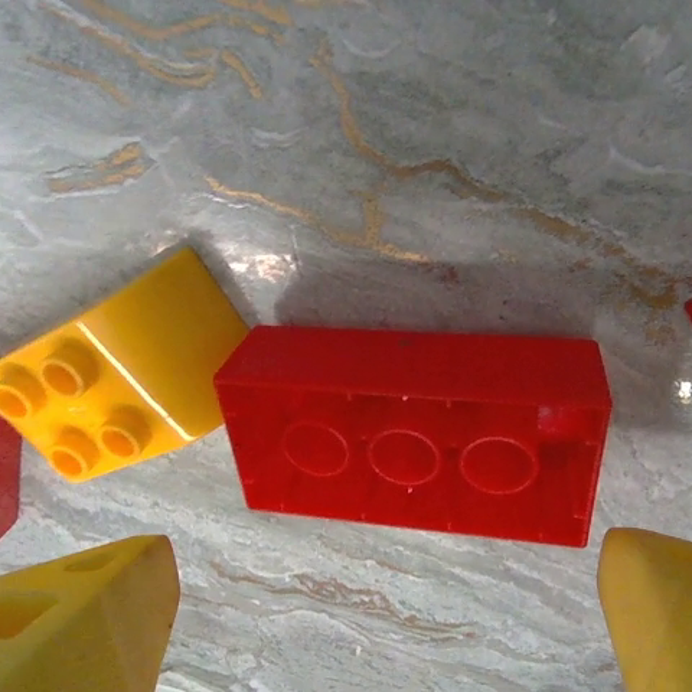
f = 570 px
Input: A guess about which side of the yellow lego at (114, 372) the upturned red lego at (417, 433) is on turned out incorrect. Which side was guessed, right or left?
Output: left
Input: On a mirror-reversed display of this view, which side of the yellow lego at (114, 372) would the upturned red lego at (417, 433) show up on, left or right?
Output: left
